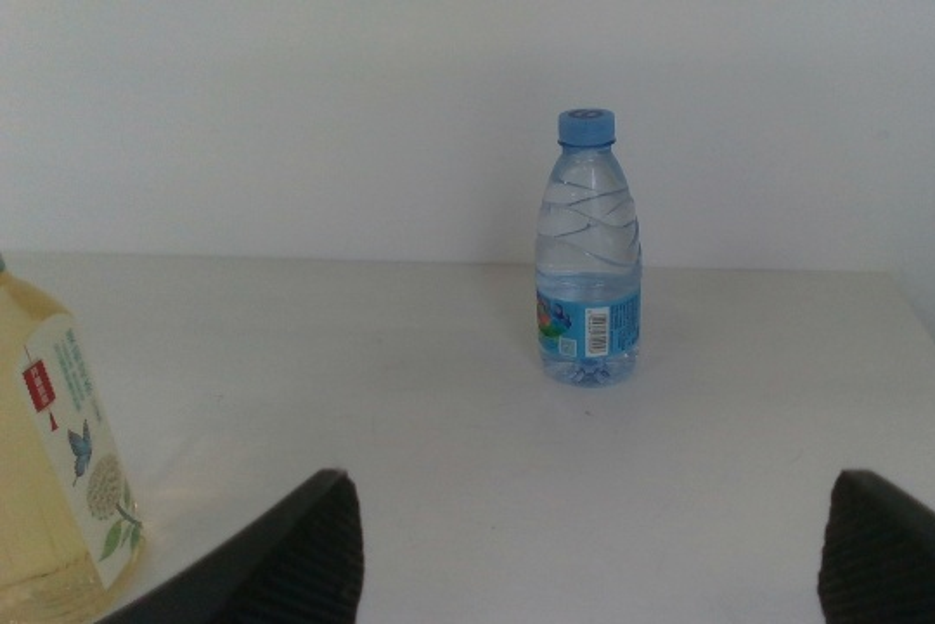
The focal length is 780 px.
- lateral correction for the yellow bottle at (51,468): Left.
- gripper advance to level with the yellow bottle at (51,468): 16.1 cm.
